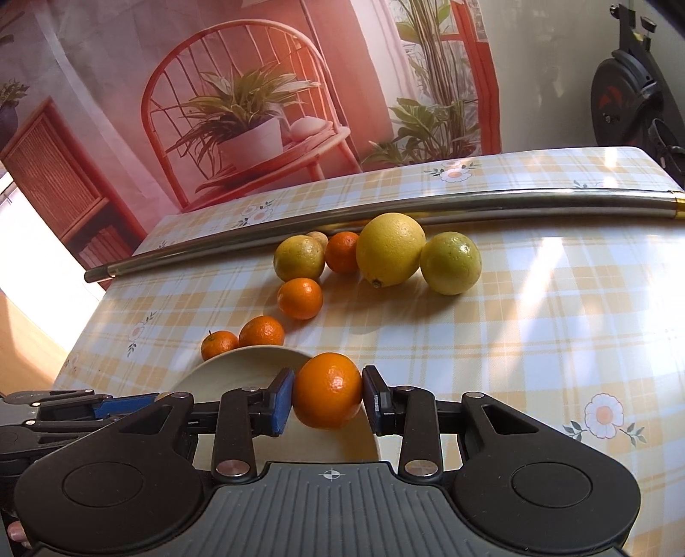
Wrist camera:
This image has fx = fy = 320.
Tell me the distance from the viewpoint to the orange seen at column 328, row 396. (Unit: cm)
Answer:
Somewhere near 11.8 cm.
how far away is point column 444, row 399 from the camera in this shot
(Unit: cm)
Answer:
Maybe 18.7 cm.
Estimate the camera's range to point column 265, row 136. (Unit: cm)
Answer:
That's 61.1 cm.
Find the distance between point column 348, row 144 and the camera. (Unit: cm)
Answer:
69.9 cm, roughly.
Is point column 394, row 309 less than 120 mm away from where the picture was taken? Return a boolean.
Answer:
False
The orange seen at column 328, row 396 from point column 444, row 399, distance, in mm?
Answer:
Somewhere around 104 mm.
